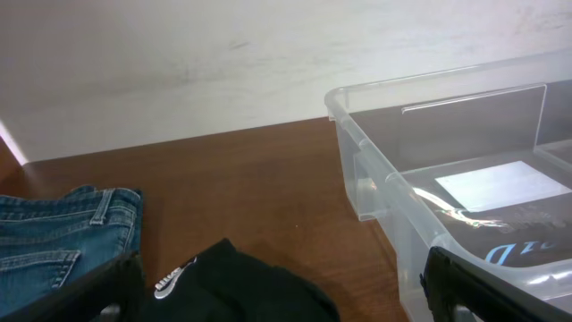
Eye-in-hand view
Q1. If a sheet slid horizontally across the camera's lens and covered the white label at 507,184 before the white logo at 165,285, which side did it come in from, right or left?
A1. right

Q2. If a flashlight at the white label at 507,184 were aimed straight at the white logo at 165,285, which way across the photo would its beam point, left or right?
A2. left

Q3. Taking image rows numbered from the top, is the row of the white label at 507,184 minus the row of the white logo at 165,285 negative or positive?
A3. negative

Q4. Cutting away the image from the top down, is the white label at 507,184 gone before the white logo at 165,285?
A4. yes

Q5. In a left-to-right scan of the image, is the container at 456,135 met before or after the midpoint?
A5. after

